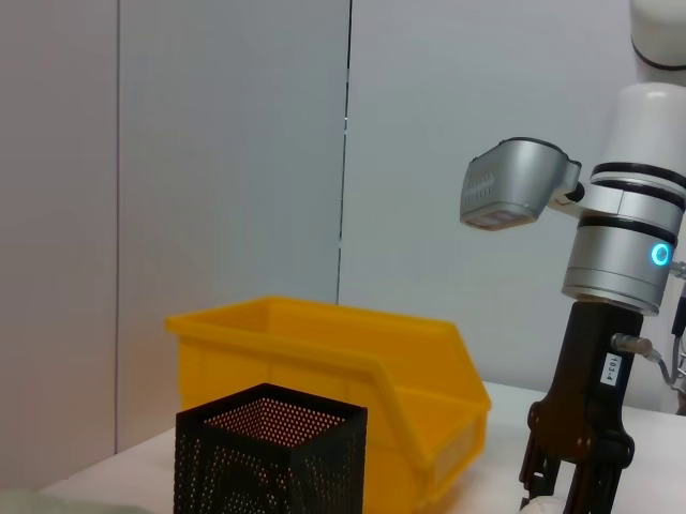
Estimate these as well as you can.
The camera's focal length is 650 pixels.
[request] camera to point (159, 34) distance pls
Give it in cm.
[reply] 55.0 centimeters
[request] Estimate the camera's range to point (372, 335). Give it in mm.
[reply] 563 millimeters
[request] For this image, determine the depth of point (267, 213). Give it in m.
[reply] 0.718 meters
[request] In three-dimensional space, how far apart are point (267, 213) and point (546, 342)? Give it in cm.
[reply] 37.3 centimeters
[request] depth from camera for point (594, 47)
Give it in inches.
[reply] 29.5 inches
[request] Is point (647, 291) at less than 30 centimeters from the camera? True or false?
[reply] false
